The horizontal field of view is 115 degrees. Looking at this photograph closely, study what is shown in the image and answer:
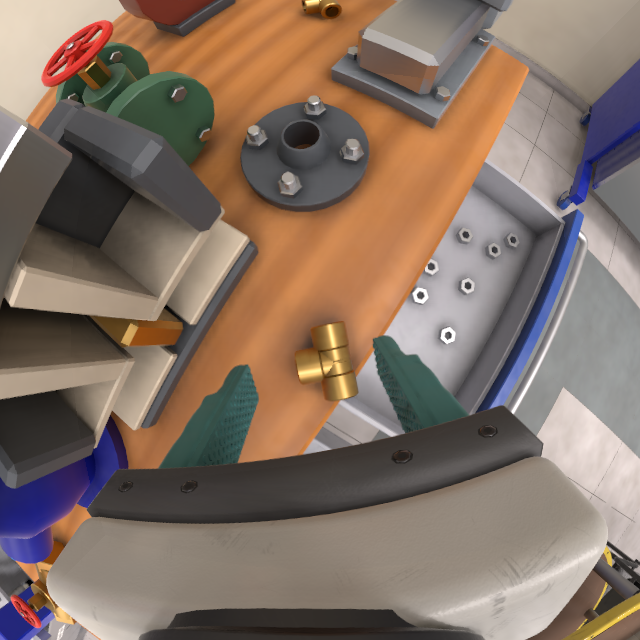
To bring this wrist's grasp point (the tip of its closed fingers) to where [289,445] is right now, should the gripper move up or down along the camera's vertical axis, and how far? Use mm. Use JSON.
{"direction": "down", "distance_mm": 76}

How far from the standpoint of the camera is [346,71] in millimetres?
248

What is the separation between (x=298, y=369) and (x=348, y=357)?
0.125ft

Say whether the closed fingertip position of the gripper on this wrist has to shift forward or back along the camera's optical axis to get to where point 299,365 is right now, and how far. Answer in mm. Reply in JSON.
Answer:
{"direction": "forward", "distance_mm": 46}

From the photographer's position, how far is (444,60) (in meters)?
0.199

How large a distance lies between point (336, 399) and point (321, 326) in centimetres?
5.5

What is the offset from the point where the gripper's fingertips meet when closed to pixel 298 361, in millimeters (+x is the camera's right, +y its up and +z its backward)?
(-12, -1, -47)

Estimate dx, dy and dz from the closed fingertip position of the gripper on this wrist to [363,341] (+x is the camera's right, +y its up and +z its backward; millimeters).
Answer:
(39, 12, -71)

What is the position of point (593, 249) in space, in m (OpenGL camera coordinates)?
(1.237, 0.319, -1.037)

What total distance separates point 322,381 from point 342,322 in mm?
47

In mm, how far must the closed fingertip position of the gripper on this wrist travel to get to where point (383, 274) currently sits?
113

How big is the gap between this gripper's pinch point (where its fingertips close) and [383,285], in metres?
0.108

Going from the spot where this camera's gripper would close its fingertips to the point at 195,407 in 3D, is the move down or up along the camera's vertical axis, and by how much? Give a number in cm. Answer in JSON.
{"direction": "down", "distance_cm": 4.8}

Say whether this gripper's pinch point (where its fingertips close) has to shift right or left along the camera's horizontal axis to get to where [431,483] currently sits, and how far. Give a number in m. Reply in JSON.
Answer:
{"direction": "right", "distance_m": 0.025}

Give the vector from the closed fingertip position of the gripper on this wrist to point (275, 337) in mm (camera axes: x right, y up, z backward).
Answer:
(-33, 15, -74)

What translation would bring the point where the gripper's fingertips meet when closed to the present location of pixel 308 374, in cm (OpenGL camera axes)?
(-0.5, -1.1, -4.6)

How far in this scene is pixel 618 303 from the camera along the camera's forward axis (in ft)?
3.338

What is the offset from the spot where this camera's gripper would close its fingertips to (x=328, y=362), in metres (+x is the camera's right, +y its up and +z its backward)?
(0.010, -0.002, -0.046)

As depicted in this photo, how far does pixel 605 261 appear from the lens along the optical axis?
3.382 feet

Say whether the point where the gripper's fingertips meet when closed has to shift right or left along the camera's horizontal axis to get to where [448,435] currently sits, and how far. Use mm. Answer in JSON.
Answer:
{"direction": "right", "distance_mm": 33}
